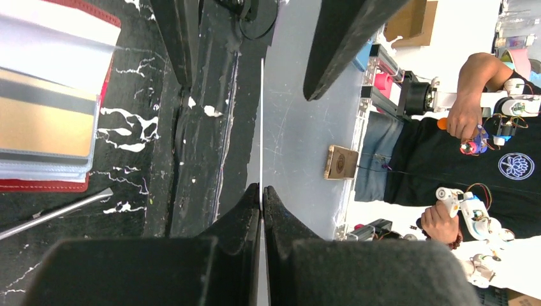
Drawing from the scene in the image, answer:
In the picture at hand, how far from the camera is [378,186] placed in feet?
3.59

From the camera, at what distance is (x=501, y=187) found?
2.848 ft

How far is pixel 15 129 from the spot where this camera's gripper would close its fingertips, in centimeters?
18.4

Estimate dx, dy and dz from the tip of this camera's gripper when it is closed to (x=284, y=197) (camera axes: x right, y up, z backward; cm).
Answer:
(3.7, -6.0, -36.4)

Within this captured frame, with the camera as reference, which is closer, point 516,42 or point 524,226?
point 524,226

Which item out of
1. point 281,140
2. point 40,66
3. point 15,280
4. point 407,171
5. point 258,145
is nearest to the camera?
point 40,66

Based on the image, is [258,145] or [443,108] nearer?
[258,145]

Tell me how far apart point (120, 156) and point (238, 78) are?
0.597 ft

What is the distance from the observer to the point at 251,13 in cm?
36.8

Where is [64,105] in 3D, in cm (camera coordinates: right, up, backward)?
(-15.9, 4.0, -21.6)

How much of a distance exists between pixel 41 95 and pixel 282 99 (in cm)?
32.4

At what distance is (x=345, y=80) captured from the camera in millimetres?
628

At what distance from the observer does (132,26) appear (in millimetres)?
261

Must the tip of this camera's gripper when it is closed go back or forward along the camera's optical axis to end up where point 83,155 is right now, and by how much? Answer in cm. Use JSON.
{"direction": "forward", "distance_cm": 7.8}

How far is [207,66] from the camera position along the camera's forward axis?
0.34 meters

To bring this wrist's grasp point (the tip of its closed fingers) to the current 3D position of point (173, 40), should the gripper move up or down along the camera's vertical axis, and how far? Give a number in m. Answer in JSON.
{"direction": "up", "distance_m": 0.053}

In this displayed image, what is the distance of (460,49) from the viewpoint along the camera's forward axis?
1.89 meters

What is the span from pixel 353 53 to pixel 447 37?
235.7cm

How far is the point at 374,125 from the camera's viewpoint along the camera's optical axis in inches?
40.14

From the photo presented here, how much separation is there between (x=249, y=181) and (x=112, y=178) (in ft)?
0.67

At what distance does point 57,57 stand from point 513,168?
1149mm

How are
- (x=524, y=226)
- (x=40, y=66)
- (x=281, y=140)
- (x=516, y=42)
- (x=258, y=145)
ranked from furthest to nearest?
(x=516, y=42), (x=524, y=226), (x=281, y=140), (x=258, y=145), (x=40, y=66)

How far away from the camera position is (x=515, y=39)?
185.4 cm

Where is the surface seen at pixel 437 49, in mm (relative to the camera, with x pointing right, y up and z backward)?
(1227, 759, -1947)

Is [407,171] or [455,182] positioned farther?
[407,171]

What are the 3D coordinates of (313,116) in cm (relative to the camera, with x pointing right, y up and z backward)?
(9.5, 7.8, -54.7)

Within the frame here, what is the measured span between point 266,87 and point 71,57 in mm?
260
